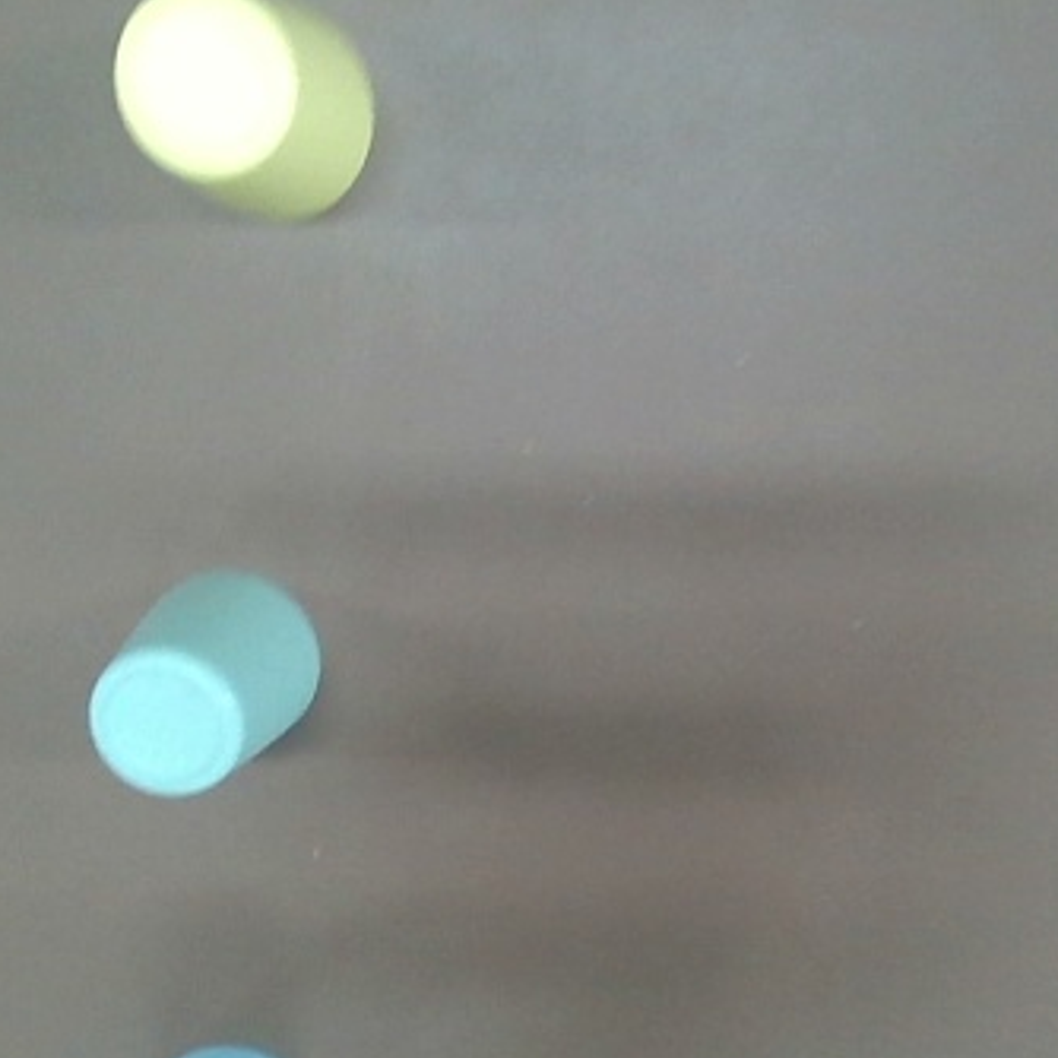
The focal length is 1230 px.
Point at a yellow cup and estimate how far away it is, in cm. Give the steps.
Position in the image: (245, 96)
Edge pixels: (208, 191), (280, 1)
Size in the image = √((280 − 208)² + (191 − 1)²) = 203 px
True size ≈ 6.2 cm
Depth = focal length × true size ÷ size in the image = 1230 × 6.2 ÷ 203 = 37.6 cm
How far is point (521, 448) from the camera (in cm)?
49.1
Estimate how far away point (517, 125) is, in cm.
45.5
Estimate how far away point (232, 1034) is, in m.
0.572
